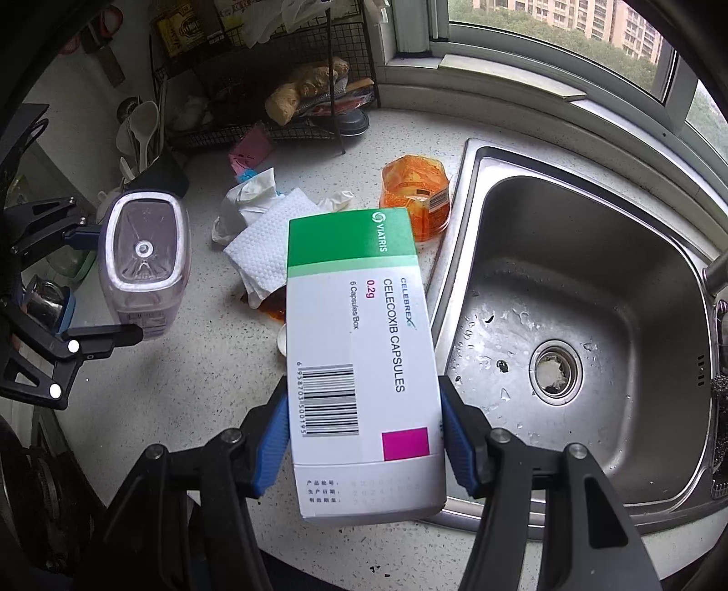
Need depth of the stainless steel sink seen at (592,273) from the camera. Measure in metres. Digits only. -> 0.345
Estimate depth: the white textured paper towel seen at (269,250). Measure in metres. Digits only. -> 0.218
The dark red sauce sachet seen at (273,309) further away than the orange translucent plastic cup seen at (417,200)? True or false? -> True
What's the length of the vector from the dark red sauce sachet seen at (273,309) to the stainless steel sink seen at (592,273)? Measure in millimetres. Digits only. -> 469
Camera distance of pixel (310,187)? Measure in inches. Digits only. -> 11.6
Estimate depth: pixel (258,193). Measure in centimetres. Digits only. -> 23.2
